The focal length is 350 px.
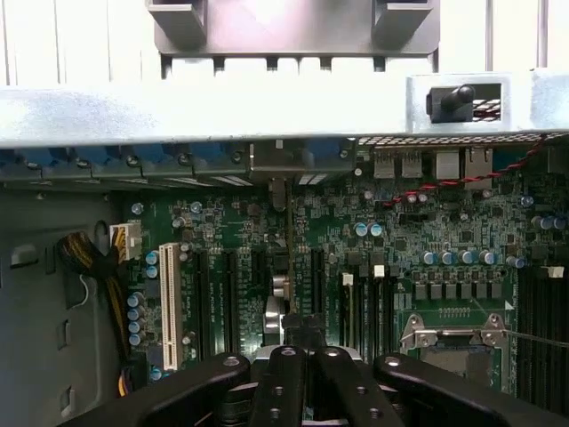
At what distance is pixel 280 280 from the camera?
0.606 ft

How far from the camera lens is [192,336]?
247 millimetres

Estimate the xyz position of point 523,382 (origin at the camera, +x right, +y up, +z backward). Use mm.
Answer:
(168, -116, -243)

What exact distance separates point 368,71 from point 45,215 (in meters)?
0.229

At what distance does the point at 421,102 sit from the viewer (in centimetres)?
9.2

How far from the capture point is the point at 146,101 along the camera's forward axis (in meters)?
0.093

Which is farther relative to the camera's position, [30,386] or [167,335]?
[167,335]

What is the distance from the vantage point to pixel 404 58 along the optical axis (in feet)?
0.843

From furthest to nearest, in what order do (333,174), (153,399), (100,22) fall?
(100,22) → (333,174) → (153,399)

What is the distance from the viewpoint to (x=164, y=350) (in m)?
0.238

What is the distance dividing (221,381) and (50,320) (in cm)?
13.8

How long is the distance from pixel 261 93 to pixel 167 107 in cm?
2.5

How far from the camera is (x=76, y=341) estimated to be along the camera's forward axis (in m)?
0.202

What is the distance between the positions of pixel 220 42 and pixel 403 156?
0.155m

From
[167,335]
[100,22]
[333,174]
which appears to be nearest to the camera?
[333,174]

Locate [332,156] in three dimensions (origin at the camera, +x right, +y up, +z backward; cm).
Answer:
(1.9, 2.3, -13.2)

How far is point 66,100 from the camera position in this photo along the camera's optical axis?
0.306ft

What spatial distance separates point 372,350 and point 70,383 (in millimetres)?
189

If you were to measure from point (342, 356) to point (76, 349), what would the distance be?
171mm

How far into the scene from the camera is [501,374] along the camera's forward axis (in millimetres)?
244

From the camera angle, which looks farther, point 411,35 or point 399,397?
point 411,35

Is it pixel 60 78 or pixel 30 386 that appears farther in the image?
pixel 60 78

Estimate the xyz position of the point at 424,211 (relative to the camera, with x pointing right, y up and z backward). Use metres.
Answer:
(0.097, 0.005, -0.240)
